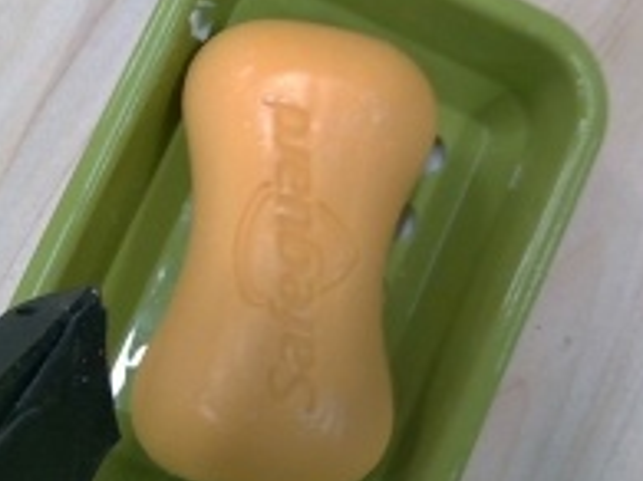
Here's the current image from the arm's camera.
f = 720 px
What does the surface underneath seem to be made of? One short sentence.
It seems to be pale wood or a wood-look laminate.
How much distance separates the camera from the orange soap bar at (291, 258)?
5.2 in
Can you measure the green soap dish at (522, 64) to the orange soap bar at (291, 258)?
2.7 in
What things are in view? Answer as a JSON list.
["orange soap bar", "green soap dish", "black gripper finger", "pale wood-grain surface"]
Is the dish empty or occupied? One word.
Occupied
